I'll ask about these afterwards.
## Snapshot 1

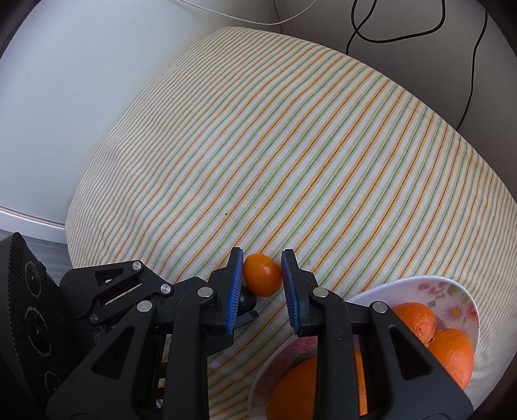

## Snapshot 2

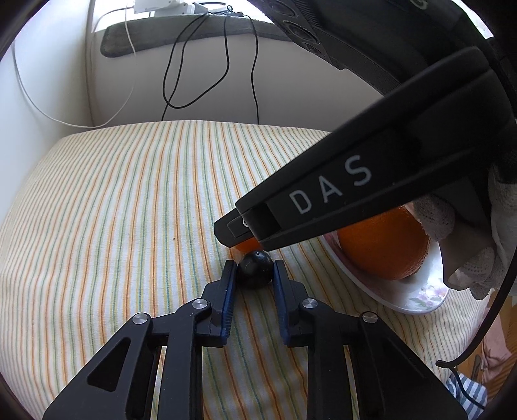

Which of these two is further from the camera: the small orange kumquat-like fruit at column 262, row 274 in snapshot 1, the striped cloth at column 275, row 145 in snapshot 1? striped cloth
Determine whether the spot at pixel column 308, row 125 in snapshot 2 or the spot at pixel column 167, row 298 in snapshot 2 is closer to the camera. spot at pixel column 167, row 298 in snapshot 2
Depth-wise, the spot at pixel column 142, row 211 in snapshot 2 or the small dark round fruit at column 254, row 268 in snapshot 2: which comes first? small dark round fruit at column 254, row 268 in snapshot 2
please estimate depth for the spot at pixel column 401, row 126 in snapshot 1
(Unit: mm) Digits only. 114
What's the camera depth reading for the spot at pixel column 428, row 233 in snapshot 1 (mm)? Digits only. 94
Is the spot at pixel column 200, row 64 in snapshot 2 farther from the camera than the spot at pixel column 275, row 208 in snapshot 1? yes
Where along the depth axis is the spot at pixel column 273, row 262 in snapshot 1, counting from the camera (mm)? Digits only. 116
